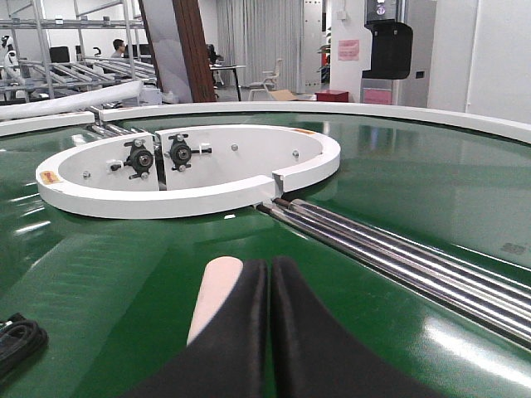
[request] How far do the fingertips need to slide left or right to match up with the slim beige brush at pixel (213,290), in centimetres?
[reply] 4.4 to the left
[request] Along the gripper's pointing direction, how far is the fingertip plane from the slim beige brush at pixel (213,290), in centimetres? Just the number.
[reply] 19.9
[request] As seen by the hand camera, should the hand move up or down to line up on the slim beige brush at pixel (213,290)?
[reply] down
